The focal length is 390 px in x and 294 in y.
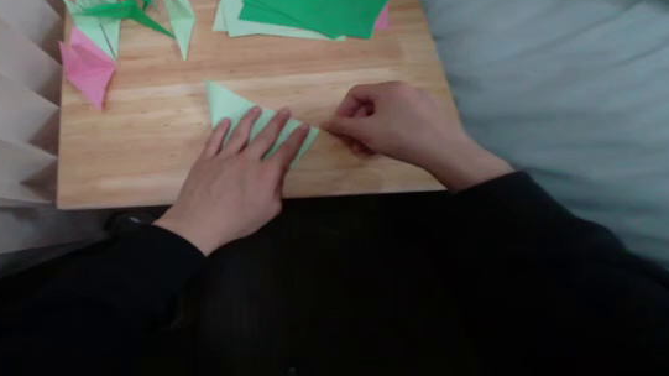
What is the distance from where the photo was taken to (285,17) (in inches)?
15.92

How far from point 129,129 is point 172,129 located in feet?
0.15

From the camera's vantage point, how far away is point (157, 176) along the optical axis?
35.7 cm

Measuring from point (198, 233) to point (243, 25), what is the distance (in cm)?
29.8

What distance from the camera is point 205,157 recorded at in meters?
0.35

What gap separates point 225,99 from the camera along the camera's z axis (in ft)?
1.23

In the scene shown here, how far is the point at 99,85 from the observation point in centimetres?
33.9

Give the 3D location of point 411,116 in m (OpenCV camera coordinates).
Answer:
(0.055, -0.070, 0.312)

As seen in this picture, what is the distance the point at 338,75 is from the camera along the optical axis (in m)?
0.41

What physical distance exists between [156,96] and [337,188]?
220 millimetres

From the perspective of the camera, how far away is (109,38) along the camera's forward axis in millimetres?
358

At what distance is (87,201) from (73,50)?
0.20 m

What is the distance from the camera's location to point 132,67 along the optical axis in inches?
14.24

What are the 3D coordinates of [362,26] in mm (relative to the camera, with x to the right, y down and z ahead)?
(33, -230, 422)

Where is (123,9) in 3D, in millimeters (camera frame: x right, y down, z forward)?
(-218, -253, 347)

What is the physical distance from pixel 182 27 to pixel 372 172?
0.28 metres

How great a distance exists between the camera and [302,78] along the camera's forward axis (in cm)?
40.1
